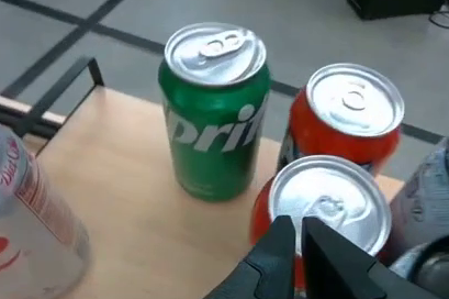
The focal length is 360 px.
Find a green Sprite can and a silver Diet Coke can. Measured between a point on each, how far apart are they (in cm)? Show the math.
Green Sprite can: at (213, 70), depth ≈ 19.1 cm
Silver Diet Coke can: at (3, 231), depth ≈ 15.7 cm
Difference across the image ≈ 11.9 cm
Depth difference = 19.1 − 15.7 = 3.4 cm
Straight-line distance = √(difference across the image² + depth difference²) = √(11.9² + 3.4²) = 12.4 cm
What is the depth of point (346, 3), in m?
2.239
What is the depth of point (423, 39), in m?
2.148
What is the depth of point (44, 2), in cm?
189.4
